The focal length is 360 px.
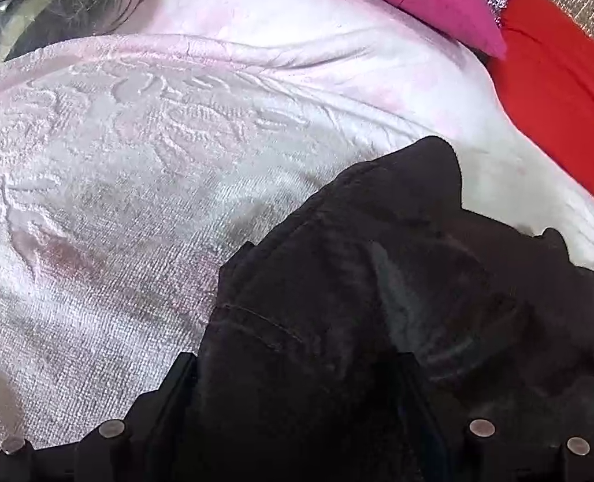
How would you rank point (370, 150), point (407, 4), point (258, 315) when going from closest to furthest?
point (258, 315) < point (370, 150) < point (407, 4)

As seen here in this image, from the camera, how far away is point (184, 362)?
0.332ft

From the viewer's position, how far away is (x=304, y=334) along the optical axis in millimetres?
105

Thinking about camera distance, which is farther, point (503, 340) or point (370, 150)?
point (370, 150)

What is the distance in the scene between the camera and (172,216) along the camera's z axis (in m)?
0.176

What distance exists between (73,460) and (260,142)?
216 millimetres

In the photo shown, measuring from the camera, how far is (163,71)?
0.271 metres

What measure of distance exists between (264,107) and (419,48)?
0.204m

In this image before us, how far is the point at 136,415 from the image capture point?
0.251 ft

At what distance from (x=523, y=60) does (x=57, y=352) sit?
0.759 meters

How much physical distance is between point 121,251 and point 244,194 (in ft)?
0.254

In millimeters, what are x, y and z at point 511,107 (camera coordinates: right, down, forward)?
(371, -239, 501)

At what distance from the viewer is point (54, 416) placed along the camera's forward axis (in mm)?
102

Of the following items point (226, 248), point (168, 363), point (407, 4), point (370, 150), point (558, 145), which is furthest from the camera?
point (558, 145)

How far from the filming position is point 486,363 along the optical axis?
127mm

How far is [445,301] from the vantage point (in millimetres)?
125

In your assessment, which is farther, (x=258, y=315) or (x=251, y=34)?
(x=251, y=34)

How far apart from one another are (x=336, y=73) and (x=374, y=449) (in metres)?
0.338

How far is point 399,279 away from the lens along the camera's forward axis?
12.4 cm

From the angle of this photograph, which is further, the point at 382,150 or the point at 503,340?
the point at 382,150

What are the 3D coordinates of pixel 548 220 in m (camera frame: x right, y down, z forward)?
(0.275, -0.028, 0.316)

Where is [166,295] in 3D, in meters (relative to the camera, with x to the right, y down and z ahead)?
(-0.058, 0.024, 0.148)

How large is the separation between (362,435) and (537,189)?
38.5 centimetres
